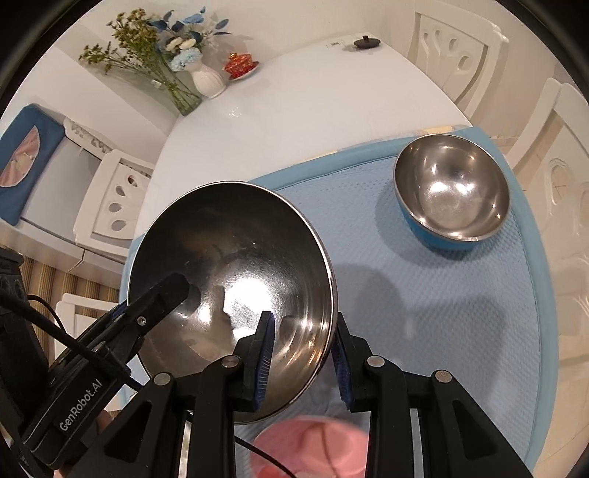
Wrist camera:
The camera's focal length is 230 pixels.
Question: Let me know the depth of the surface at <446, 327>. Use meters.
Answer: 0.17 meters.

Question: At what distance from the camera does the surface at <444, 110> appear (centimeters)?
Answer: 24 centimeters.

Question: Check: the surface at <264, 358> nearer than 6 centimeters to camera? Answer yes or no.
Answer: No.

